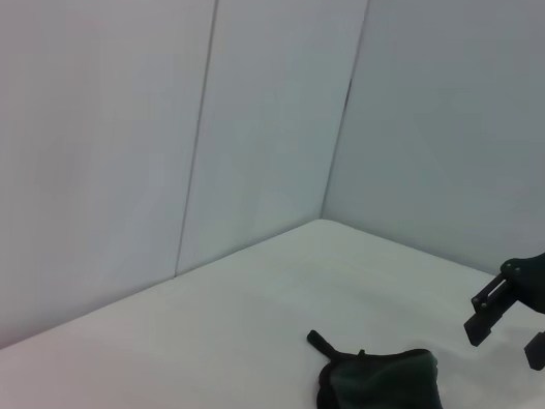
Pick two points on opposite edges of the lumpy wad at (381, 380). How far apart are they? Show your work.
Physical span ≈ 10.2 cm
Opposite edges: (318, 379), (436, 382)
Span in pixels = sqrt((436 - 318)^2 + (382 - 379)^2) = 118 px
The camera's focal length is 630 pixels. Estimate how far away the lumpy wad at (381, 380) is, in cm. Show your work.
Distance = focal length * physical span / span in pixels = 630 * 10.2 / 118 = 54.5 cm
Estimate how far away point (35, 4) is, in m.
0.436
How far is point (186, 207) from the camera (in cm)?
67.4
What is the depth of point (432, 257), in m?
0.962
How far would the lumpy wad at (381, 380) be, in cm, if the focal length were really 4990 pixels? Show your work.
Distance = focal length * physical span / span in pixels = 4990 * 10.2 / 118 = 431.3 cm
